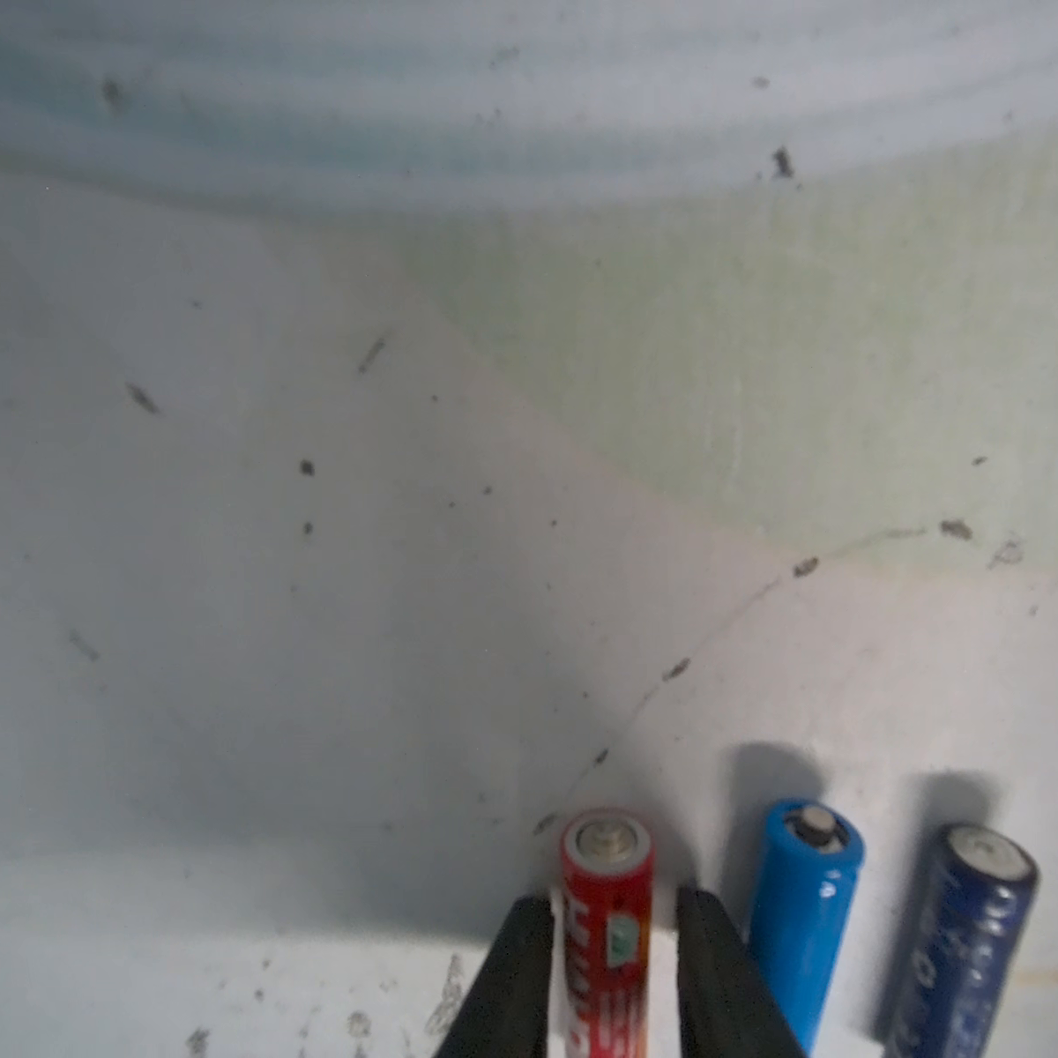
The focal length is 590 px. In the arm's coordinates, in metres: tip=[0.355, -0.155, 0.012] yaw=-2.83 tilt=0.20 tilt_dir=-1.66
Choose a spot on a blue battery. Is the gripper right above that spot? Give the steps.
Blue battery: at (811, 843)
Spot straight below the gripper: (616, 896)
Gap right in the image: about 0.027 m
Gap up in the image: about 0.015 m
Image right, in the arm's axes = (cos(yaw), sin(yaw)) = (cos(-2.83), sin(-2.83)) = (-0.952, -0.307)
Image up, in the arm's axes = (-sin(yaw), cos(yaw)) = (0.307, -0.952)
Move = gap right * image right + gap up * image up = 0.027 * (-0.952, -0.307) + 0.015 * (0.307, -0.952) = (-0.021, -0.023) m
New position = tip + move = (0.355, -0.155) + (-0.021, -0.023) = (0.334, -0.178) m
Length of the move = sqrt((-0.021)^2 + (-0.023)^2) = 0.031 m
Lined up (within 0.02 m)? 0.031 >= 0.02, so no
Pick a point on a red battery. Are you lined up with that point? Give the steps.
Red battery: at (606, 839)
Spot straight below the gripper: (616, 896)
Gap right in the image: about -0.002 m
Gap up in the image: about 0.016 m
Image right, in the arm's axes = (cos(yaw), sin(yaw)) = (cos(-2.83), sin(-2.83)) = (-0.952, -0.307)
Image up, in the arm's axes = (-sin(yaw), cos(yaw)) = (0.307, -0.952)
Move = gap right * image right + gap up * image up = -0.002 * (-0.952, -0.307) + 0.016 * (0.307, -0.952) = (0.007, -0.015) m
New position = tip + move = (0.355, -0.155) + (0.007, -0.015) = (0.362, -0.170) m
Length of the move = sqrt(0.007^2 + (-0.015)^2) = 0.017 m
Lined up (within 0.02 m)? 0.017 < 0.02, so yes
